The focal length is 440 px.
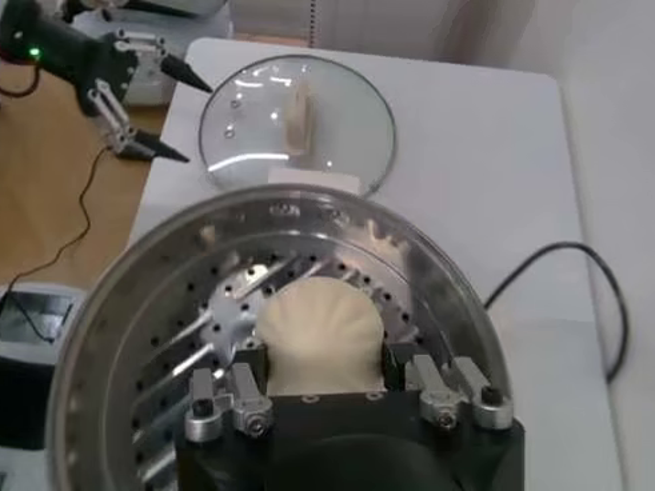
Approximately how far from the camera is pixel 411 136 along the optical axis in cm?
62.6

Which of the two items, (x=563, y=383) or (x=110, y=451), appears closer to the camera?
(x=110, y=451)

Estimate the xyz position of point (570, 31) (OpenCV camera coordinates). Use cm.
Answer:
(37.0, -32.7, 69.3)

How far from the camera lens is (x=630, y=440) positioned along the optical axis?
18.60 inches

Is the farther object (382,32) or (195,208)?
(382,32)

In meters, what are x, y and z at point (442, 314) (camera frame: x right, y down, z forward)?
(0.085, 0.051, 0.331)

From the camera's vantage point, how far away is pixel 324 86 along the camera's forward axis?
647 mm

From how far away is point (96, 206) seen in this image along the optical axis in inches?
55.35

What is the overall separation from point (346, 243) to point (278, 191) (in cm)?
7.9

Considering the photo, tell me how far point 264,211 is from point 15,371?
2.705 ft

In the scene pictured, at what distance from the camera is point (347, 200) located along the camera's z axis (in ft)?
1.15

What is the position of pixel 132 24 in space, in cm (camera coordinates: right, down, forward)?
(-67.3, -76.1, 148.5)

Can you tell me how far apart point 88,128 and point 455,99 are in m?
1.39

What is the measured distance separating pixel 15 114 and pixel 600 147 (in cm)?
181.2

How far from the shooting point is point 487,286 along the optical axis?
1.769 feet

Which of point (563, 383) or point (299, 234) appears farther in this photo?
point (563, 383)

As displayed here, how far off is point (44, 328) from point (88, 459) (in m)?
0.89

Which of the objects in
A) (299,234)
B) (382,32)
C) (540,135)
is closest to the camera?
(299,234)

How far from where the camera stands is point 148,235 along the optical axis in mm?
321

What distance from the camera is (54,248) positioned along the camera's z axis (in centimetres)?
132.7

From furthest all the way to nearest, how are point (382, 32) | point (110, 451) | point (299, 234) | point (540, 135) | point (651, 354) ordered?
point (382, 32) → point (540, 135) → point (651, 354) → point (299, 234) → point (110, 451)

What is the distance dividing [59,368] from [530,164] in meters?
0.60

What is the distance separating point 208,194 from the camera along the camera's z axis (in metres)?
0.59
